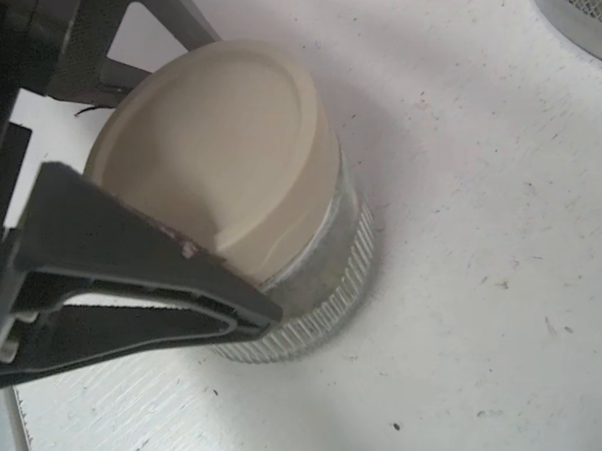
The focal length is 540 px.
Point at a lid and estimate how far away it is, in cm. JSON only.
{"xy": [215, 149], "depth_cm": 15.9}
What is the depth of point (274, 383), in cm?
18.6
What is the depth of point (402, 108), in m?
0.23
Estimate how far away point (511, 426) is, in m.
0.15
